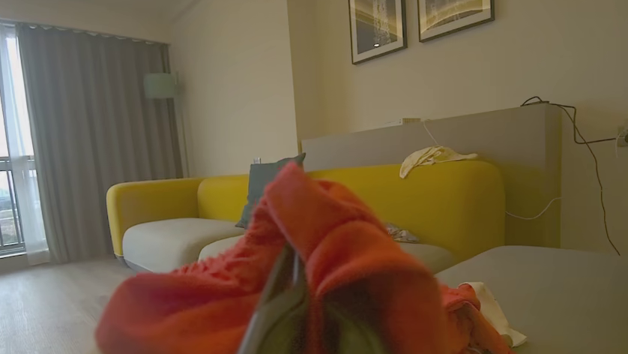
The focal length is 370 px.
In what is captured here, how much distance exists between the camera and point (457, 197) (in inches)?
53.59

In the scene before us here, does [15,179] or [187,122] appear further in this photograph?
[187,122]

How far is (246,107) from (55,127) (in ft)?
5.156

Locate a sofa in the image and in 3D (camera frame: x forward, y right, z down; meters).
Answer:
[448, 196], at (1.387, 0.513, 0.074)

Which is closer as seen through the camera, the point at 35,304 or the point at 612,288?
the point at 612,288

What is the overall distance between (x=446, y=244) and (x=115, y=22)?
10.652 feet

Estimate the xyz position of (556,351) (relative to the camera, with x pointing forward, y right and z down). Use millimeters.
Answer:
(549, 387, 278)

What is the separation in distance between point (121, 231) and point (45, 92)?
1326 millimetres

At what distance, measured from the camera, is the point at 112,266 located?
2.727m

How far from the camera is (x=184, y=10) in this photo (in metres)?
3.339

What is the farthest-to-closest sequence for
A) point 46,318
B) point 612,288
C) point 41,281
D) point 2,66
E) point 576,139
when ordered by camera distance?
1. point 2,66
2. point 41,281
3. point 46,318
4. point 576,139
5. point 612,288

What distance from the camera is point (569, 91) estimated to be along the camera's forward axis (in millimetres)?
1514

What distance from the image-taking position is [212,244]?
1783mm

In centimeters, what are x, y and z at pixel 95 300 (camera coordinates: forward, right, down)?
(201.4, -121.1, 68.4)

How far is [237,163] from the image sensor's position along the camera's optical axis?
2.976 metres

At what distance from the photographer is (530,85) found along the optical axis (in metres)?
1.628

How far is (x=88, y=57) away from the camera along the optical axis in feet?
10.302

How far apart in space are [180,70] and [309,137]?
1.716 m
